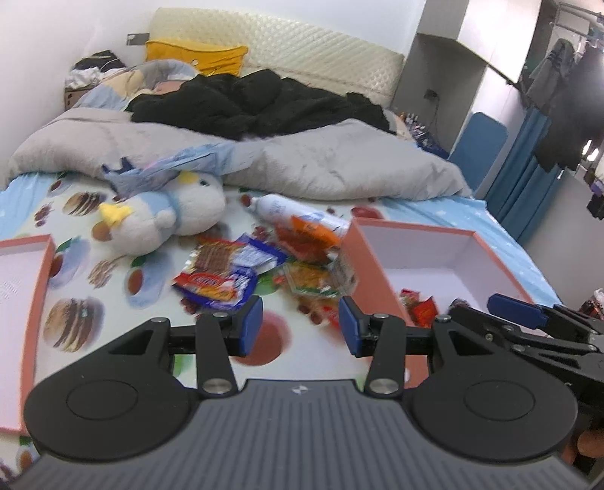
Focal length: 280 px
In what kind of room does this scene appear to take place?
The scene appears to take place in a bedroom.
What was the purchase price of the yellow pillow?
The price of the yellow pillow cannot be determined from the photo.
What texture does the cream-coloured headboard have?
The headboard has a quilted, padded texture.
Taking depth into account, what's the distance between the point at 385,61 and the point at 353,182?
~165 cm
